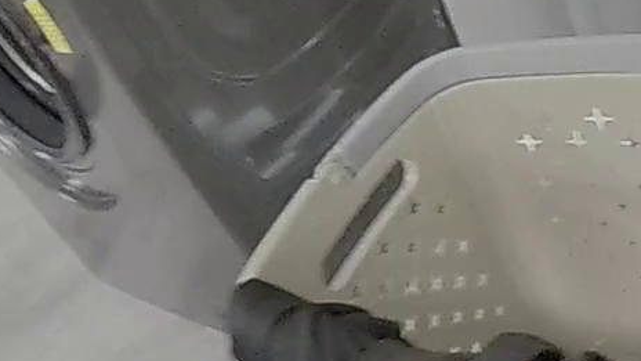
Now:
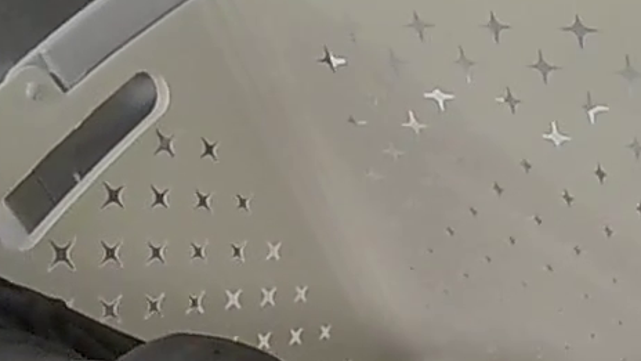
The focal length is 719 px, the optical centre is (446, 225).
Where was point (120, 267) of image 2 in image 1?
[390, 298]
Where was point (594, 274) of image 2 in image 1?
out of view
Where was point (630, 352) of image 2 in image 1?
out of view
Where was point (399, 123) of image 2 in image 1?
[575, 181]
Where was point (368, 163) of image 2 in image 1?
[548, 210]
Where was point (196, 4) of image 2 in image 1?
[427, 109]
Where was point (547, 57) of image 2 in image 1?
out of view
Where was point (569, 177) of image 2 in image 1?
out of view
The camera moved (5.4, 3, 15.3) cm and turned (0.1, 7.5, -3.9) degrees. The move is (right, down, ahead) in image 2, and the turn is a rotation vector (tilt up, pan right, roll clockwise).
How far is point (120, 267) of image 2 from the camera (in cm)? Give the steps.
In image 1: (390, 298)
Lens distortion: too large to triangulate
Depth by eye ≈ 34.3 cm
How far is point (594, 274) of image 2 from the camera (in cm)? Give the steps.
In image 1: out of view, so can't triangulate
Depth by eye ≈ 41.7 cm
